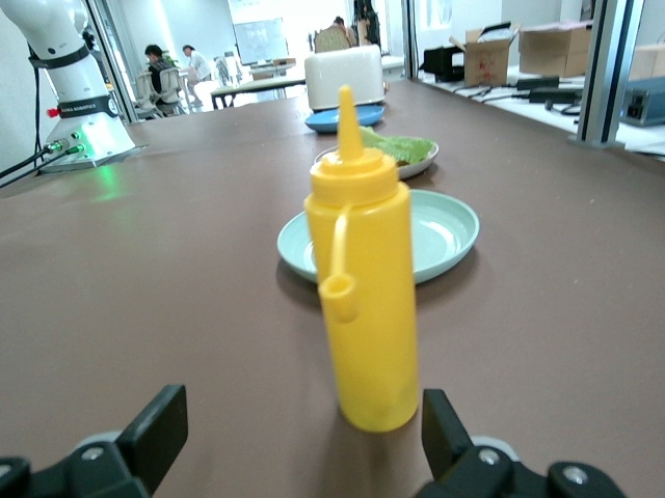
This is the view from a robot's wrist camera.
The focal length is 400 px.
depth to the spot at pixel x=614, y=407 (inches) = 8.7
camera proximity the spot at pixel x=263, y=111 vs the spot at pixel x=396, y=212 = spot at pixel x=396, y=212
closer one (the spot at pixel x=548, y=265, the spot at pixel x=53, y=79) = spot at pixel x=548, y=265
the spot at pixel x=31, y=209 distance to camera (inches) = 28.5
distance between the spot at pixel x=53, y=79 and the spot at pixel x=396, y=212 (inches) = 43.7
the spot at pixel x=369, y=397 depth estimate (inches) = 8.3
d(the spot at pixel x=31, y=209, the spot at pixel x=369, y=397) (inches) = 30.9
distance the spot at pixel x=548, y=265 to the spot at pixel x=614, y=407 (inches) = 6.1
